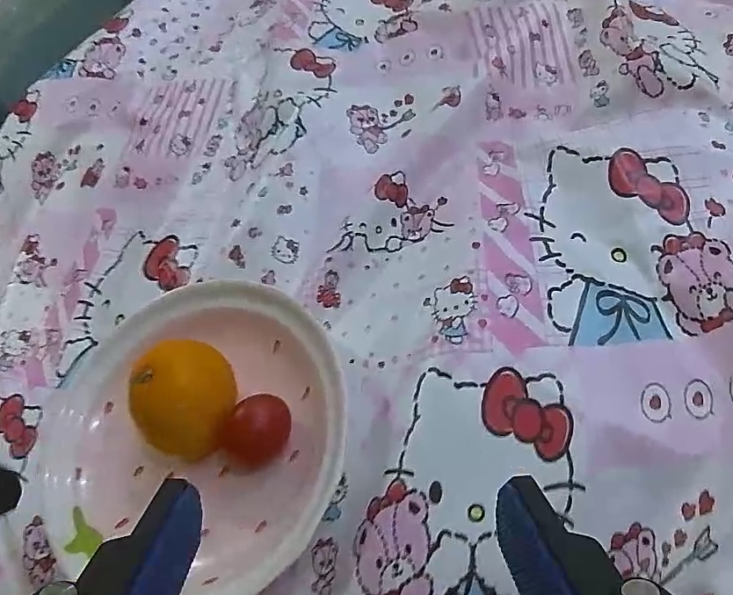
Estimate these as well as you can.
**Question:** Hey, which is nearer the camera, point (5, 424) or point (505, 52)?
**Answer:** Point (5, 424)

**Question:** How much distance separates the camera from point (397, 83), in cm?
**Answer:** 41.2 centimeters

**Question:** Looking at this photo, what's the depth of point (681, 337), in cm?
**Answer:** 22.5 centimeters

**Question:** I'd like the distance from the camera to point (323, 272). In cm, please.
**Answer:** 32.1 centimeters

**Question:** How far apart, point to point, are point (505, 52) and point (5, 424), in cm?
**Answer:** 44.6 centimeters

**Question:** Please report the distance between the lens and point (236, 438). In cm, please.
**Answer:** 25.7 centimeters

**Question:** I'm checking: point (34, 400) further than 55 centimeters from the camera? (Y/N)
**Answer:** N

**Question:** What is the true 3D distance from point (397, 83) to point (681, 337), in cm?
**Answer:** 29.3 centimeters

